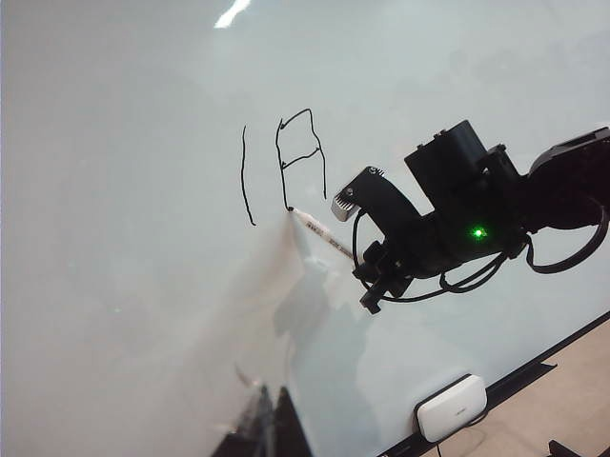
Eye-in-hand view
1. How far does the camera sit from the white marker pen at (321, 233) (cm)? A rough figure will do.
Its depth is about 58 cm.
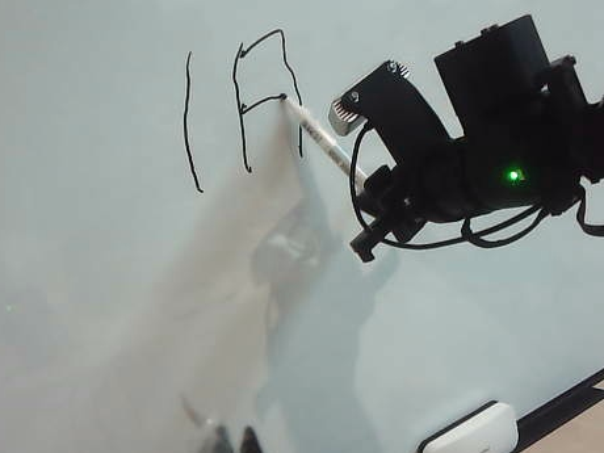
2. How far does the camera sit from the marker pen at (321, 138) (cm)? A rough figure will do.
Its depth is about 55 cm.
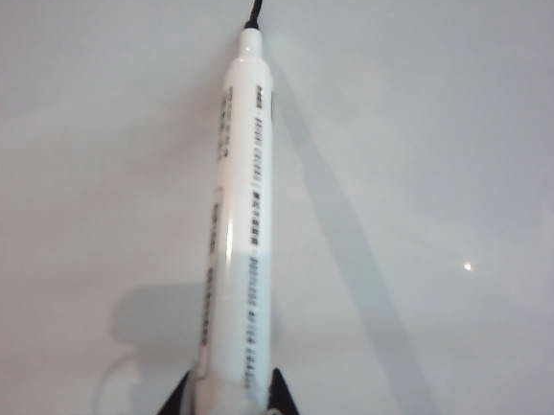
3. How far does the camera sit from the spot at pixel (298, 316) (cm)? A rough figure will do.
Its depth is about 20 cm.
